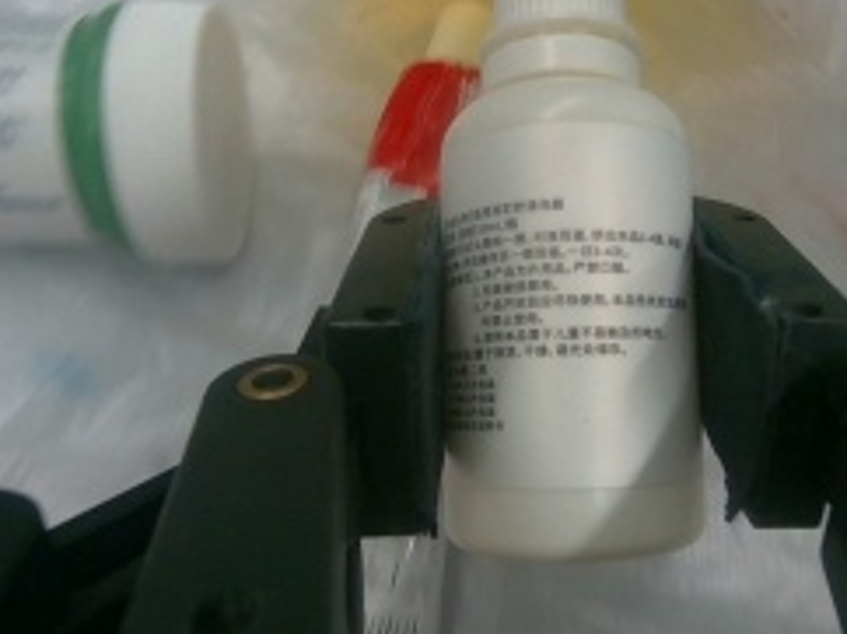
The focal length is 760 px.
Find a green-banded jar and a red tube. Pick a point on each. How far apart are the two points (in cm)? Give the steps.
Green-banded jar: pixel (15, 127), depth ≈ 10.3 cm
Red tube: pixel (418, 120), depth ≈ 13.2 cm
Difference across the image ≈ 5.2 cm
Depth difference = 13.2 - 10.3 = 2.9 cm
Straight-line distance = √(difference across the image² + depth difference²) = √(5.2² + 2.9²) = 6.0 cm
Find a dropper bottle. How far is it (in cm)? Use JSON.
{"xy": [575, 292], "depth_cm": 8.5}
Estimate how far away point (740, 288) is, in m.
0.080
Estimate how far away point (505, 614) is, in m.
0.117
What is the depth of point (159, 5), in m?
0.112
